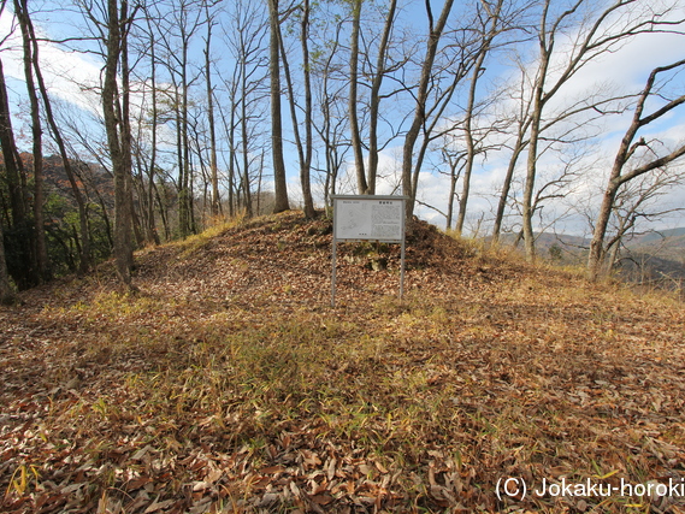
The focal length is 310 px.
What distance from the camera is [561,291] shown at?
7001 millimetres

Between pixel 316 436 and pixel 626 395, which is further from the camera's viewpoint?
pixel 626 395

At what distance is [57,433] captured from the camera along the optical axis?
2.35 metres

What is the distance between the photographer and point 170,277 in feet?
26.4

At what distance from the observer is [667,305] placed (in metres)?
6.33

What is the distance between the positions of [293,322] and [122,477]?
2983mm

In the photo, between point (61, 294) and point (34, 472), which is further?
point (61, 294)

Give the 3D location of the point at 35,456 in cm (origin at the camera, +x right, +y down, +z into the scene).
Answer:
(-218, 142, 214)

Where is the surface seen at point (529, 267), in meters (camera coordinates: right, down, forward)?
(5.31, 0.31, 8.94)

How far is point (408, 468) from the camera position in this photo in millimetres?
2099

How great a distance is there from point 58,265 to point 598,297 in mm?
16949

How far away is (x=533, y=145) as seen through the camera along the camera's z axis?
1102 cm

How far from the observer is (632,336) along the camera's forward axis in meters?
4.65

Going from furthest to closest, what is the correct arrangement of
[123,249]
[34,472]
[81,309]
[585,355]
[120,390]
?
[123,249] → [81,309] → [585,355] → [120,390] → [34,472]

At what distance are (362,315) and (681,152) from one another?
28.3ft

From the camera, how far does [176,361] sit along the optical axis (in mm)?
3552

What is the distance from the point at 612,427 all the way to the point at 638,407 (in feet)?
1.86

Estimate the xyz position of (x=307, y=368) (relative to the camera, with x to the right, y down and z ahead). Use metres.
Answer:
(-0.38, 1.22, 3.34)

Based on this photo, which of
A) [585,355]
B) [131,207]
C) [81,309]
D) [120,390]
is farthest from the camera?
[131,207]

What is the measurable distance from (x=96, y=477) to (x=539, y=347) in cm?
469

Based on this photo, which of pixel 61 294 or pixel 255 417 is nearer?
pixel 255 417

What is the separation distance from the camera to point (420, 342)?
13.9 feet

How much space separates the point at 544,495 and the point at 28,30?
48.2 ft
